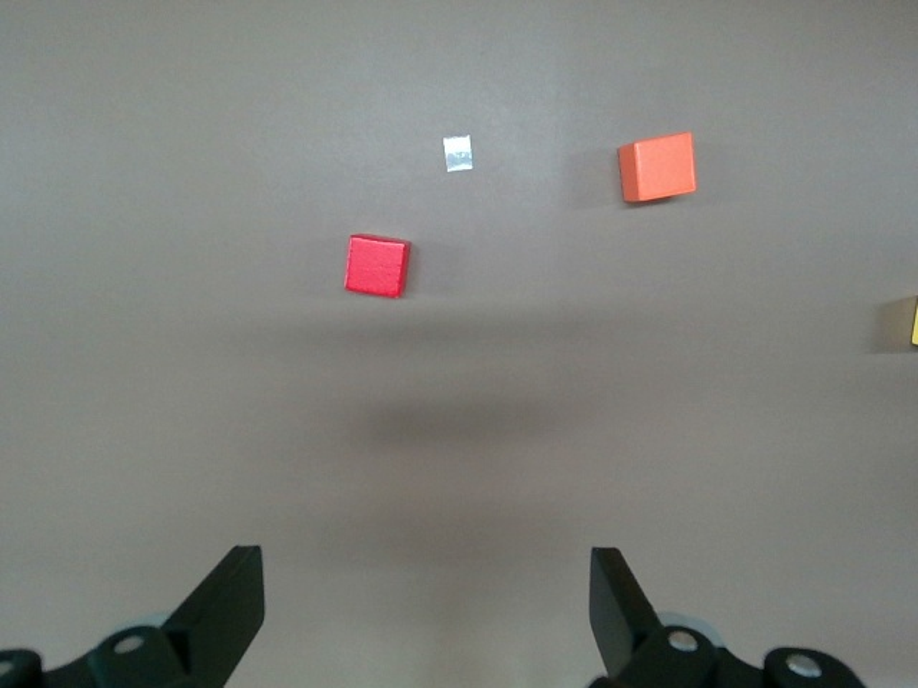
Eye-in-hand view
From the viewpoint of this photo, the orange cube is 46.4 cm away.
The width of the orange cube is 6.3 cm.
